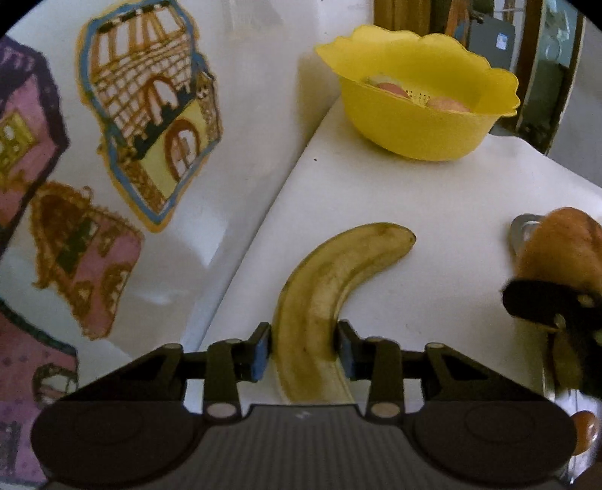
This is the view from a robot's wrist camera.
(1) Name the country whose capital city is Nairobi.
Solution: Nairobi is the capital of Kenya.
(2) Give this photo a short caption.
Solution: Gripper reaching for a banana
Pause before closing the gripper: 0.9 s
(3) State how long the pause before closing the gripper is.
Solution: 0.9 s
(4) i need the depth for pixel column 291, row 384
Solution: It's roughly 4.9 inches from the lens.
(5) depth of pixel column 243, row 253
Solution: Somewhere near 9.0 inches.
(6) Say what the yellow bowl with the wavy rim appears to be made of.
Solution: Plastic
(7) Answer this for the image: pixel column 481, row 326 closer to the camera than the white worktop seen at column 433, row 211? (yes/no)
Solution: Yes.
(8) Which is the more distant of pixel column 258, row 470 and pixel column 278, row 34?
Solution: Looks like pixel column 278, row 34.
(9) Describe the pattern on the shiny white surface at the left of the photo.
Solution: It has colourful drawings of whimsical houses in purple, pink, brown, yellow and blue.
